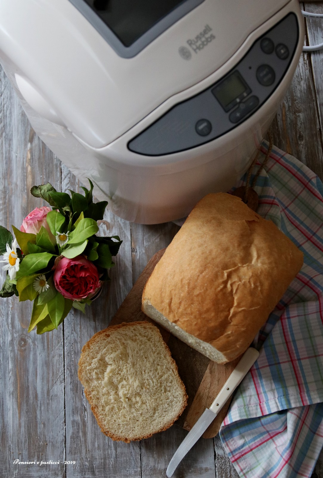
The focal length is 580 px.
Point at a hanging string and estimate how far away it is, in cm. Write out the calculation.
Position in the image: (259, 169)
Edge pixels: (243, 202), (271, 133)
Span in the image = √((271 − 243)² + (202 − 133)²) = 74 px
Physical span ≈ 8.6 cm
Depth = focal length × physical span ÷ span in the image = 580 × 8.6 ÷ 74 = 67.4 cm
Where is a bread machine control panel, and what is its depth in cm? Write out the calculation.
Position in the image: (224, 96)
Edge pixels: (148, 155), (298, 35)
Span in the image = √((298 − 148)² + (155 − 35)²) = 192 px
Physical span ≈ 16.6 cm
Depth = focal length × physical span ÷ span in the image = 580 × 16.6 ÷ 192 = 50.1 cm
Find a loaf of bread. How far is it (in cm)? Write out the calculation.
Position in the image: (221, 277)
Edge pixels: (182, 340), (258, 215)
Span in the image = √((258 − 182)² + (340 − 215)²) = 146 px
Physical span ≈ 14.7 cm
Depth = focal length × physical span ÷ span in the image = 580 × 14.7 ÷ 146 = 58.4 cm
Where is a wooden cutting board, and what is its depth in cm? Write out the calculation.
Position in the image: (184, 358)
Edge pixels: (136, 282), (220, 424)
Span in the image = √((220 − 136)² + (424 − 282)²) = 165 px
Physical span ≈ 19.5 cm
Depth = focal length × physical span ÷ span in the image = 580 × 19.5 ÷ 165 = 68.5 cm
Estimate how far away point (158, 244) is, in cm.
72.9
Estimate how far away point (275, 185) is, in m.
0.724
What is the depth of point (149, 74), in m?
0.494
